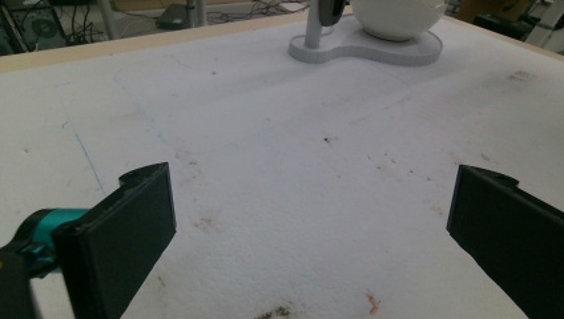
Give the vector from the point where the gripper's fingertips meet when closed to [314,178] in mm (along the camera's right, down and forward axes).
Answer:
(16, 7, 112)

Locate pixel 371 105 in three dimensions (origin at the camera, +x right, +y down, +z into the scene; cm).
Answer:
(9.9, -6.0, 32.0)

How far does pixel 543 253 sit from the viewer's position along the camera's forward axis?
0.208ft

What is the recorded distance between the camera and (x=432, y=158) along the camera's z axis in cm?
26.0

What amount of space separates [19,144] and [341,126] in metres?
0.267

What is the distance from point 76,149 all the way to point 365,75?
0.325m

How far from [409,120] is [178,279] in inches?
10.46

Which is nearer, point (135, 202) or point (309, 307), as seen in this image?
point (135, 202)

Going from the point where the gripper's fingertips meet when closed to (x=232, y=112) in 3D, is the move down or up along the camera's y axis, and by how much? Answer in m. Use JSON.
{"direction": "up", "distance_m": 0.054}

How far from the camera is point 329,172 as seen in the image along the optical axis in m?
0.232

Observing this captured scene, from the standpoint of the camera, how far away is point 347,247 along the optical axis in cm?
18.1

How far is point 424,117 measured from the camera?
0.313m

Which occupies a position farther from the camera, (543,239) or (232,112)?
(232,112)

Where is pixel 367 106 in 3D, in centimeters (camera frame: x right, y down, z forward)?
(9.4, -5.8, 31.8)

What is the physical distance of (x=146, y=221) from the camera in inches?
2.96

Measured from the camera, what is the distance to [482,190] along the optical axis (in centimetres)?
7.8

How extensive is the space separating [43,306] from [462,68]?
52.5 cm

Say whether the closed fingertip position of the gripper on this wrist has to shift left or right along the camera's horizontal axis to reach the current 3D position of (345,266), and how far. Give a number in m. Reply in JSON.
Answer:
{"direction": "right", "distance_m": 0.028}

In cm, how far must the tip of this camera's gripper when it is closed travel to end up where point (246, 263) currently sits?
8.0

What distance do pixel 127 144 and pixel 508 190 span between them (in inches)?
9.57

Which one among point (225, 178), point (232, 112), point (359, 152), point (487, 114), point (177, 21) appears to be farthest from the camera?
point (177, 21)

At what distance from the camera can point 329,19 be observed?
34.7 cm

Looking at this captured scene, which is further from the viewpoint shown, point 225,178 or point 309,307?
point 225,178

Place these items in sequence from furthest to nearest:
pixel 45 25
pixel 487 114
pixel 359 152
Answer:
1. pixel 45 25
2. pixel 487 114
3. pixel 359 152

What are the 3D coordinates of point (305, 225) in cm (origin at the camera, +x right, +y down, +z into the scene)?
(1.5, 4.3, 19.1)

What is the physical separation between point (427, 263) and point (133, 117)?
25.9cm

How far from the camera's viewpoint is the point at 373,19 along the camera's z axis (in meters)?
0.394
